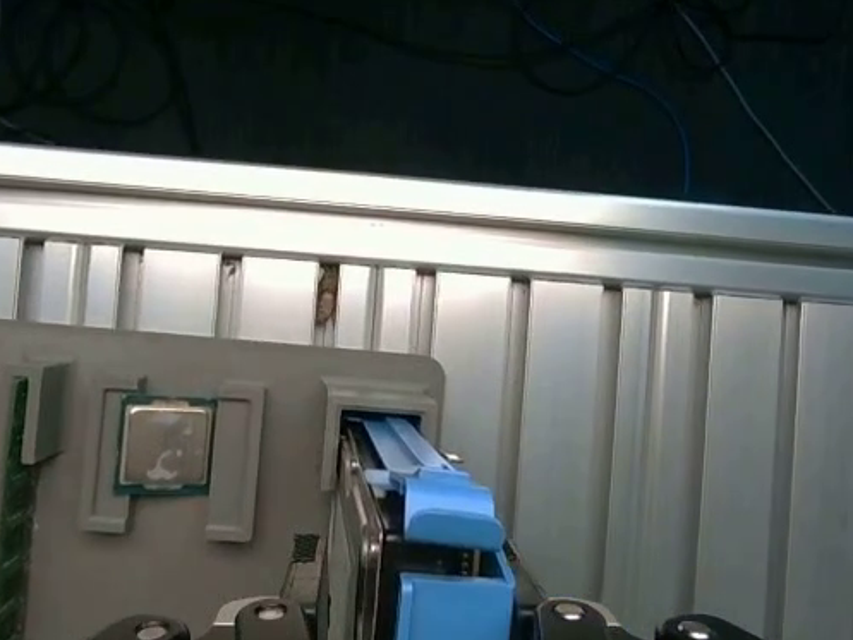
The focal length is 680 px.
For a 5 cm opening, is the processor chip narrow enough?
Yes.

